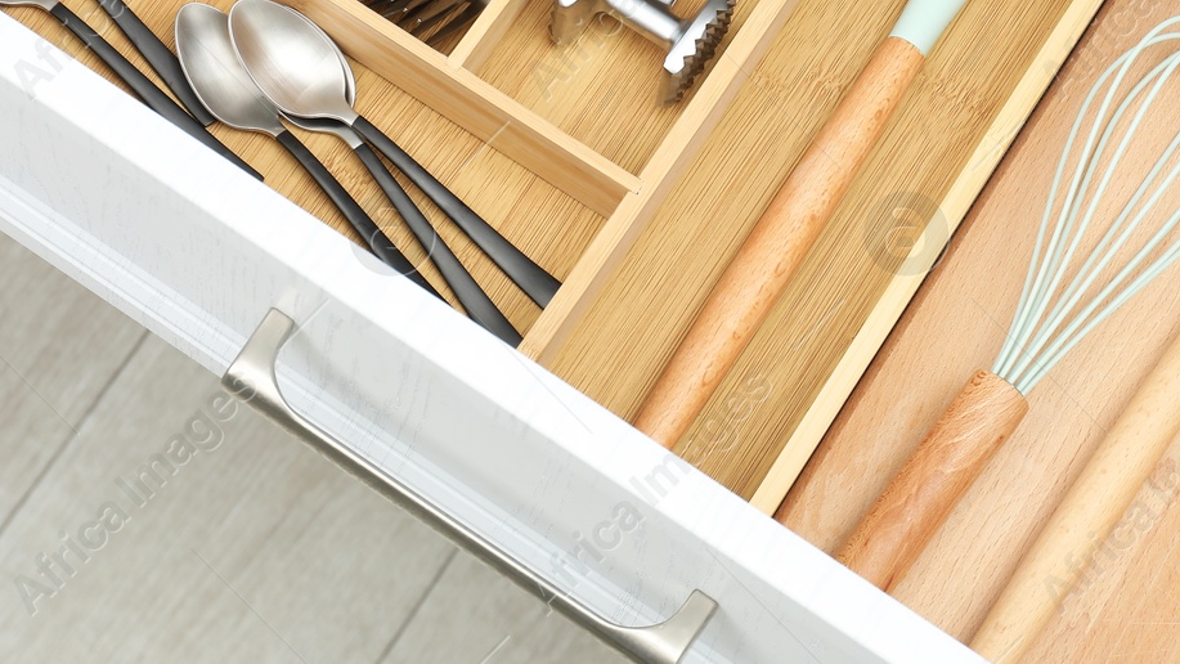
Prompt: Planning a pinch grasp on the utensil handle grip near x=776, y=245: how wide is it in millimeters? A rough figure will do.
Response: The real width of the utensil handle grip near x=776, y=245 is roughly 21 mm.

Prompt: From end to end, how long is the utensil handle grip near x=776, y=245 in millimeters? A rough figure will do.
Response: A ruler laid along the utensil handle grip near x=776, y=245 would read about 162 mm.

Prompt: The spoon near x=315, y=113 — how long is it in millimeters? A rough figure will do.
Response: The real-world length of the spoon near x=315, y=113 comes to approximately 155 mm.

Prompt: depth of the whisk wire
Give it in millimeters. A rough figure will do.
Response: Relative to the camera, the whisk wire sits at a depth of 894 mm.

